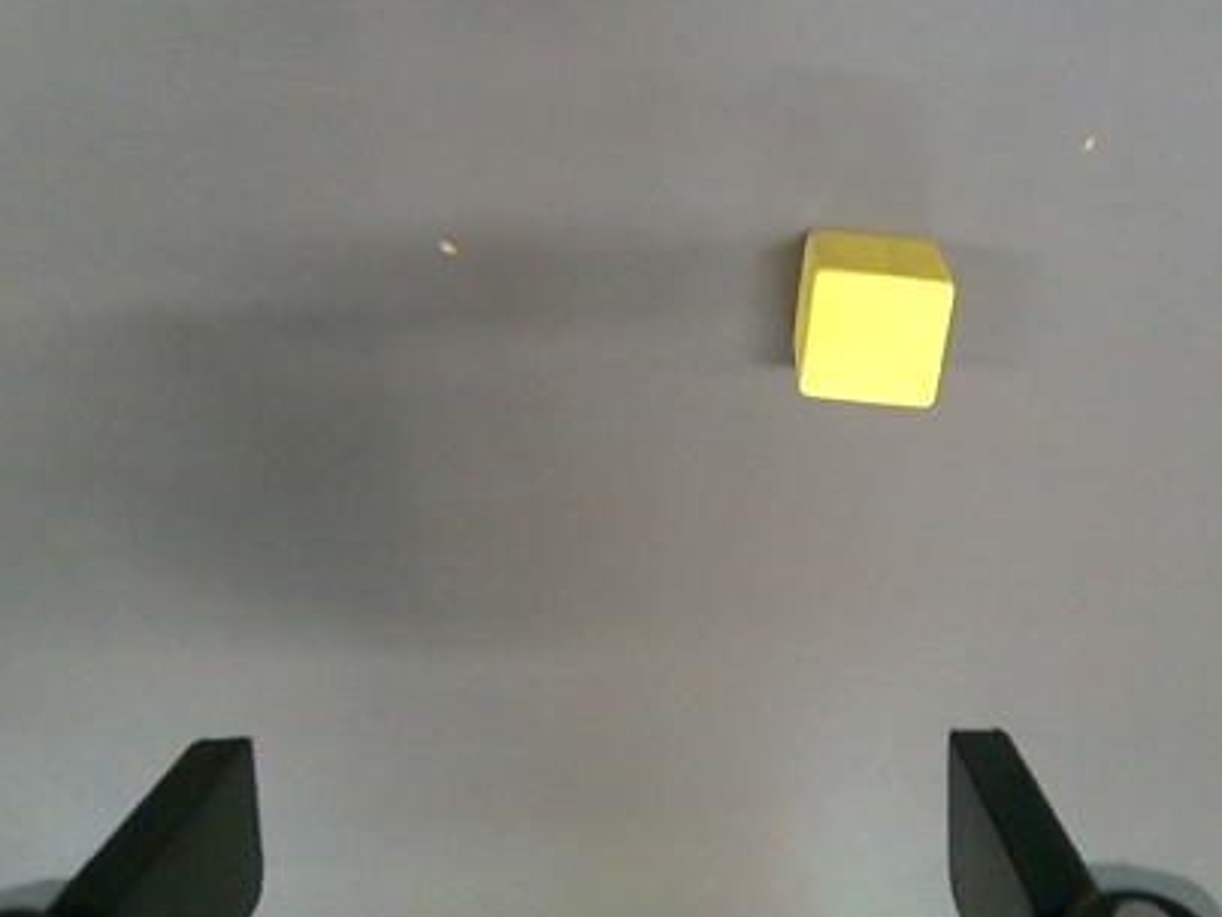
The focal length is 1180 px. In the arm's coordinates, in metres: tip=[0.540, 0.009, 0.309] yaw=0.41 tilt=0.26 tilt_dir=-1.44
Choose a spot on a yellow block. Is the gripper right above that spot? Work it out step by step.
Yellow block: pixel (872, 307)
Spot straight below the gripper: (702, 194)
Offset right in the picture ≈ 0.062 m
Offset up in the picture ≈ -0.029 m
Picture right, in the arm's axes = (cos(yaw), sin(yaw)) = (cos(0.41), sin(0.41)) = (0.917, 0.399)
Picture up, in the arm's axes = (-sin(yaw), cos(yaw)) = (-0.399, 0.917)
Move = offset right * picture right + offset up * picture up = 0.062 * (0.917, 0.399) + (-0.029) * (-0.399, 0.917) = (0.068, -0.002) m
Goal = tip + move = (0.540, 0.009) + (0.068, -0.002) = (0.608, 0.007) m
Distance to move = sqrt(0.068^2 + (-0.002)^2) = 0.068 m
Lined up (within 0.02 m)? 0.068 >= 0.02, so no
